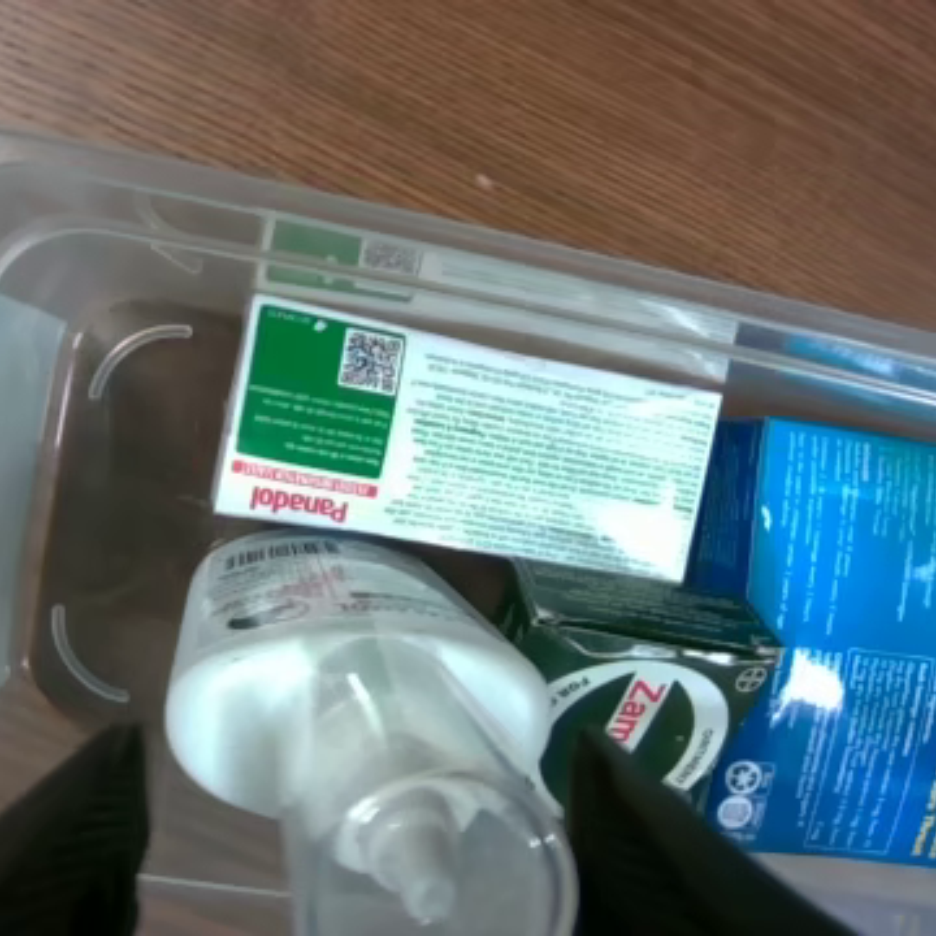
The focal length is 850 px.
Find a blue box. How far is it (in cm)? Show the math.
Pixel: (864, 534)
Edges: (815, 854), (881, 435)
Apparent size = √((881 - 815)² + (854 - 435)²) = 424 px
Real size ≈ 10.7 cm
Depth = focal length × real size / apparent size = 850 × 10.7 / 424 = 21.5 cm
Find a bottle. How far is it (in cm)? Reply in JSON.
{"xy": [354, 700], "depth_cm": 11.6}
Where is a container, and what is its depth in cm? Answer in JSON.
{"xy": [3, 334], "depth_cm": 16.5}
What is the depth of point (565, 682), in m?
0.188
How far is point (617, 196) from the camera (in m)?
0.233
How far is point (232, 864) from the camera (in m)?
0.232
